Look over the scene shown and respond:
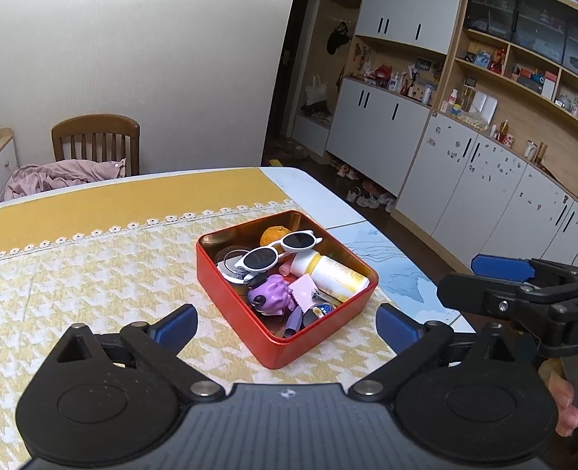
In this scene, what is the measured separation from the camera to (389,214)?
7.492 feet

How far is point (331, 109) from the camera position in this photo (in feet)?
9.48

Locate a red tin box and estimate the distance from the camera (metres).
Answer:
[230, 289], 0.294 metres

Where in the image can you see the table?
(308, 185)

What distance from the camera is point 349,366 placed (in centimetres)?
30.8

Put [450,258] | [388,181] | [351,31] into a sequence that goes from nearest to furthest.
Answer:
[450,258] < [388,181] < [351,31]

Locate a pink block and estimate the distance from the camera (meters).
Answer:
(304, 288), 0.354 meters

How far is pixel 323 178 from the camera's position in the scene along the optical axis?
102.68 inches

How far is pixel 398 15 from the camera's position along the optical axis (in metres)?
1.65

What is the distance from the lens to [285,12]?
1.04 metres

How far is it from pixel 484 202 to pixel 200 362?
196.1cm

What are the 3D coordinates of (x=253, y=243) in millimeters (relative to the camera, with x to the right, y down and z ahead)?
(-56, 13, 429)

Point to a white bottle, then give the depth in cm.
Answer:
(331,273), 36.5 cm

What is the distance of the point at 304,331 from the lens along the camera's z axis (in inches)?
10.59

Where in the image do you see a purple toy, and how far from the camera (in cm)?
(273, 297), 31.1 cm

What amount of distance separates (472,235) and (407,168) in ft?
2.44

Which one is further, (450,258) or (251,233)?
(450,258)

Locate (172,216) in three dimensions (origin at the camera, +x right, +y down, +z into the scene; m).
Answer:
(-0.210, -0.034, 0.472)

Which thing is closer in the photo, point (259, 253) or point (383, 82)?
point (259, 253)

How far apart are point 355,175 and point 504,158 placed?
1477 millimetres

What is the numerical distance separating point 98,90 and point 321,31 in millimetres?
2671

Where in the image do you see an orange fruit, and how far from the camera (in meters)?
(273, 236), 0.396 meters

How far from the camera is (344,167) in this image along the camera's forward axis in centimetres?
268.4
